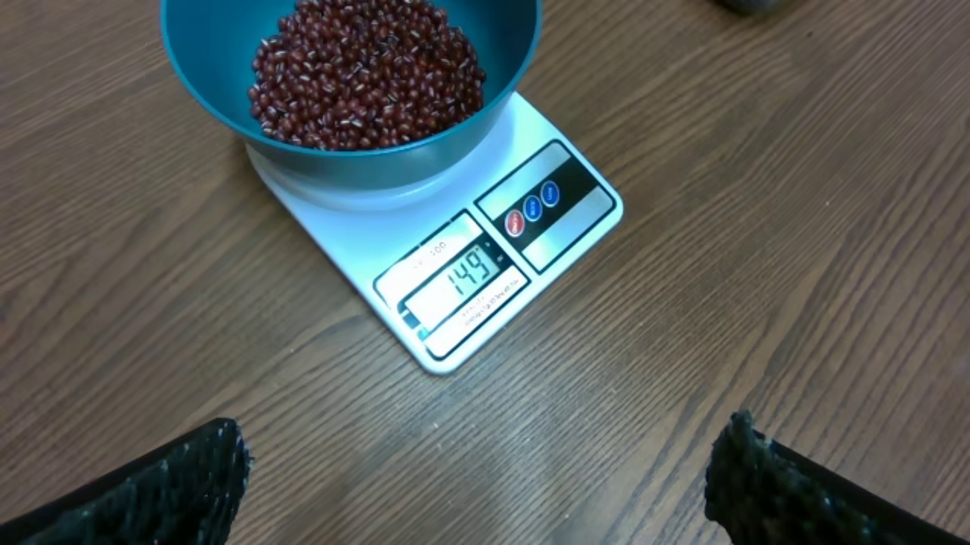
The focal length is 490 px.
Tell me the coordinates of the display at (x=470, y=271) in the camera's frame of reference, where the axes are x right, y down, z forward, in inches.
[-0.4, -0.1, 10.6]
